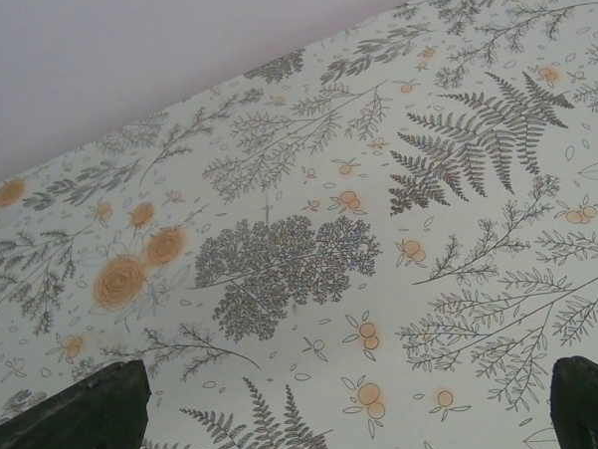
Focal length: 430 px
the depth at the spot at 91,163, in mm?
394mm
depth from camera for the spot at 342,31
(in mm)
392mm
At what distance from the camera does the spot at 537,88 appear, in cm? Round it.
31cm
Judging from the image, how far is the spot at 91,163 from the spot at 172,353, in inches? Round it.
8in
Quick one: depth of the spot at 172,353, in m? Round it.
0.29m
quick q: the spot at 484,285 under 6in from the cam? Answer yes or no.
no
